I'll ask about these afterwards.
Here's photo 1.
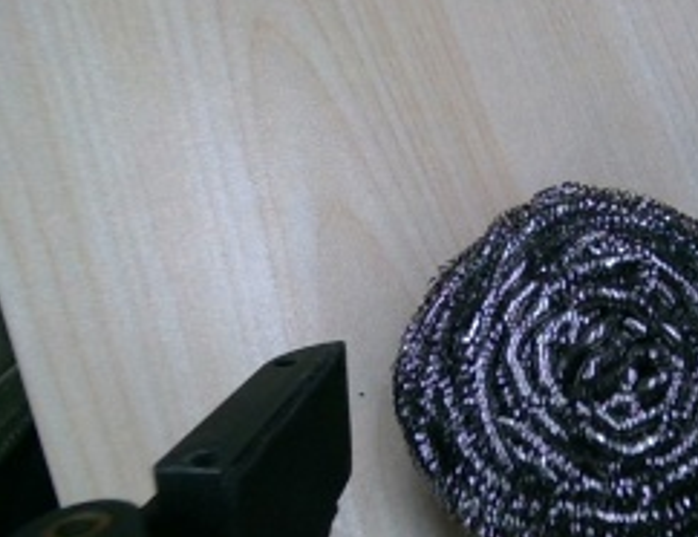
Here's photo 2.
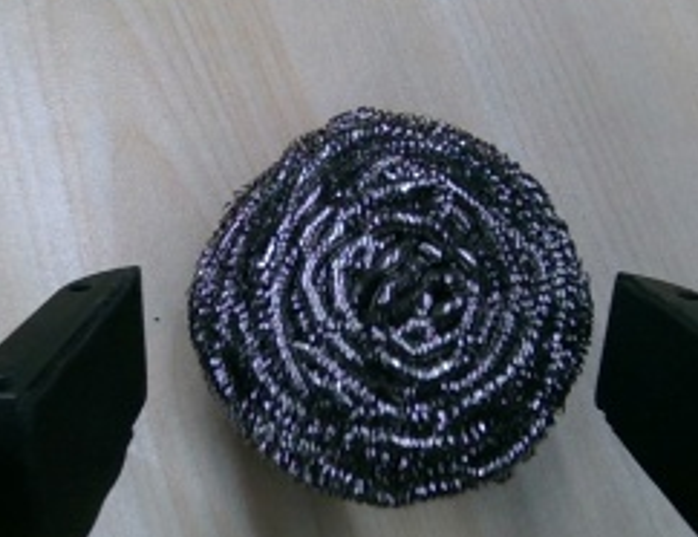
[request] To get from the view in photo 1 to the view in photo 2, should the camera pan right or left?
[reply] right
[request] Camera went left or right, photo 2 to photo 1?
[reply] left
